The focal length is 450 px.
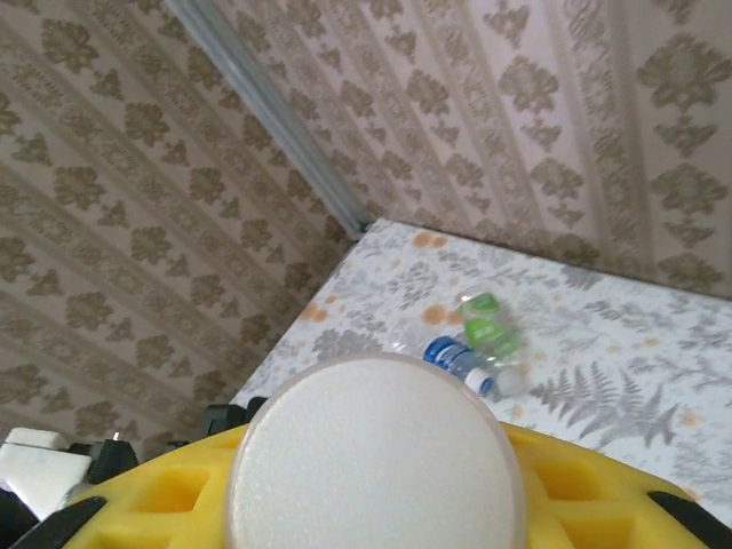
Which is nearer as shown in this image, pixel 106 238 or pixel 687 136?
pixel 687 136

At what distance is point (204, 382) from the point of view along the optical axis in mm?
871

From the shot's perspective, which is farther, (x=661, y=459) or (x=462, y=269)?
(x=462, y=269)

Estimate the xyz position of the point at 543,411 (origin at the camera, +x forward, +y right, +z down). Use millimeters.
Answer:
(549, 216, 169)

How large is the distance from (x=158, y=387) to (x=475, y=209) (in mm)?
644

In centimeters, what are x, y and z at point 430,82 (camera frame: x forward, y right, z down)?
(55.2, 7.6, -23.7)

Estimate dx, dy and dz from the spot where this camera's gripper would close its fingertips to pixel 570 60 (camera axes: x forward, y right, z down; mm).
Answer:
(324, 188, -237)

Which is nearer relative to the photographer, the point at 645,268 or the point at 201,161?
the point at 645,268

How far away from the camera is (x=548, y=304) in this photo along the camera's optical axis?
63.5cm

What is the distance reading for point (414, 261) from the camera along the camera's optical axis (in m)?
0.828

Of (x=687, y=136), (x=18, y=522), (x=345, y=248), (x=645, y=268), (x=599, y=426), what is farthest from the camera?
(x=345, y=248)

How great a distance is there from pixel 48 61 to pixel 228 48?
0.254m

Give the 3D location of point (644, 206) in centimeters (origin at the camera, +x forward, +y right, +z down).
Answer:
(50.3, 31.3, -7.7)

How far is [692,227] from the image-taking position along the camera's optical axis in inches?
19.14

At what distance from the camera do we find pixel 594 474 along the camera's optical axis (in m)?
0.066

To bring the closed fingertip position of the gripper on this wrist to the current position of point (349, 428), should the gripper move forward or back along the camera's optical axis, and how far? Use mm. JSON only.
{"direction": "back", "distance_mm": 33}

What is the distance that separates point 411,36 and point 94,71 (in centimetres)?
46.6

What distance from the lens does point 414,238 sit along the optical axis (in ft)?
2.841

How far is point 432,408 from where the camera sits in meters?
0.061

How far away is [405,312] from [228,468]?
701 millimetres

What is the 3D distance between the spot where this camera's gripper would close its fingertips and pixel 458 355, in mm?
515

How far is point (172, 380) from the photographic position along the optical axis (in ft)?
2.715

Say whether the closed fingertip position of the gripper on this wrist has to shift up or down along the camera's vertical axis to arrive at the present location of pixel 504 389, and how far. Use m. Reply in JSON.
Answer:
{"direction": "down", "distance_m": 0.110}

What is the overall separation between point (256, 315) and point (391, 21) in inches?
23.97

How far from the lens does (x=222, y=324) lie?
2.850 feet

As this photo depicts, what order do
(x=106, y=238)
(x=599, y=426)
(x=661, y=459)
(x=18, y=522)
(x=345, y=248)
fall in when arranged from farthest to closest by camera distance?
(x=345, y=248) > (x=106, y=238) > (x=599, y=426) > (x=661, y=459) > (x=18, y=522)

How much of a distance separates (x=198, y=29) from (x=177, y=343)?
0.536m
